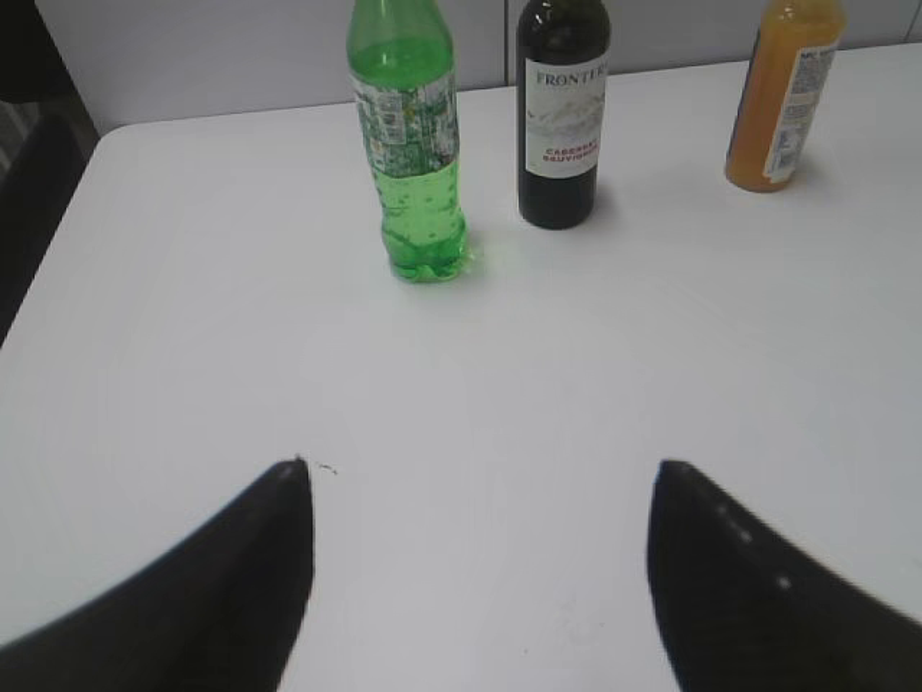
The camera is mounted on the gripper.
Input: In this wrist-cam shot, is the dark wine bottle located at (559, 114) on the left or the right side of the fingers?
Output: Right, I think.
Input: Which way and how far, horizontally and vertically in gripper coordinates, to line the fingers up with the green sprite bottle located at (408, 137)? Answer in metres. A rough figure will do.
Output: Shift 0.04 metres left and 0.03 metres up.
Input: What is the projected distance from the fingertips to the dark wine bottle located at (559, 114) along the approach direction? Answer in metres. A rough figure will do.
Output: 0.38 metres or so.
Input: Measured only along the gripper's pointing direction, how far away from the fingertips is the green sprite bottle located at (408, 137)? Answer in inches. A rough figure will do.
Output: About 13 inches.
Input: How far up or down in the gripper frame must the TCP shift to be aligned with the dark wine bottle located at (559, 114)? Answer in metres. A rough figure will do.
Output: The gripper should go 0.04 metres up.
